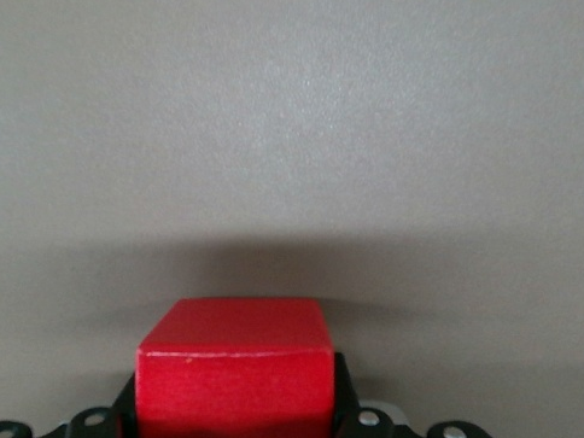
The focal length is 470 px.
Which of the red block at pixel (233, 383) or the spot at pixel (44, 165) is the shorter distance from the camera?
red block at pixel (233, 383)
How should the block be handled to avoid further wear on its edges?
Hold it gently by its flat sides and set it down softly so its edges don't get knocked.
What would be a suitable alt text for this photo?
A glossy red block sits at the gripper in front of a plain grey surface.
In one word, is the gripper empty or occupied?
Occupied
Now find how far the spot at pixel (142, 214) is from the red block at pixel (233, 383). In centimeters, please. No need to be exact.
7
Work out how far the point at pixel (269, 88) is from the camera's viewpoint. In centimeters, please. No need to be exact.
16
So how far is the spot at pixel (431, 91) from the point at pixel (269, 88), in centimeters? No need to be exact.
6
